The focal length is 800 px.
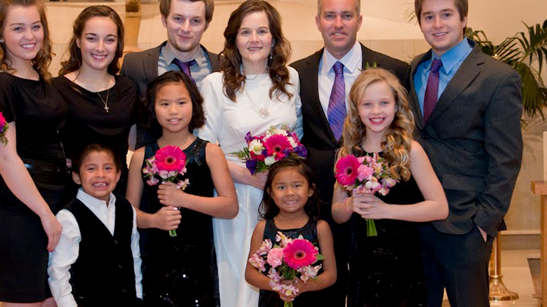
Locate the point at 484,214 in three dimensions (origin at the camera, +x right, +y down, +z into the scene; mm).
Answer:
(811, 236, 3100)

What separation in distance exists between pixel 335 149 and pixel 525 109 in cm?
448

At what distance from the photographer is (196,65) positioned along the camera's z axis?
3665 mm

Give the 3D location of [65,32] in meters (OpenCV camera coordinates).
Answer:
(-2.20, -1.28, 8.41)

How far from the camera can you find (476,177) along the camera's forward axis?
3.18m

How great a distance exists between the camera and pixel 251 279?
3151mm

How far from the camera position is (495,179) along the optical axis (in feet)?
10.2

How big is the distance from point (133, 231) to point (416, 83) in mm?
1337

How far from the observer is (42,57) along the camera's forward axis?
312 centimetres

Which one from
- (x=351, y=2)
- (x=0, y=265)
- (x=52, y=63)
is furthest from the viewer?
(x=52, y=63)

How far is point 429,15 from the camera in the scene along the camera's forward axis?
3262mm

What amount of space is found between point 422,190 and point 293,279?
607 mm

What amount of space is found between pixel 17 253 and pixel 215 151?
87cm

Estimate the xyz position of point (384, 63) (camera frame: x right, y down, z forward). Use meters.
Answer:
(0.49, -0.39, 3.53)

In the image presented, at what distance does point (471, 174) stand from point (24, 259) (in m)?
1.75

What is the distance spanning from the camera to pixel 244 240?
336 cm

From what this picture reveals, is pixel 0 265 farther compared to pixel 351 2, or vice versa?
pixel 351 2

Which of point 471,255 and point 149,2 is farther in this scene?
point 149,2

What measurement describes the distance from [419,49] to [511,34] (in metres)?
1.04

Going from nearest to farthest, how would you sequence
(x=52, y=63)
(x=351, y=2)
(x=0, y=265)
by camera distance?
(x=0, y=265) < (x=351, y=2) < (x=52, y=63)

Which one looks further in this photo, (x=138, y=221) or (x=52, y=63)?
(x=52, y=63)

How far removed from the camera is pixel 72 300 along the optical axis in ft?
9.88

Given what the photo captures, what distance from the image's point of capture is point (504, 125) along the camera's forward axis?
3.10 meters
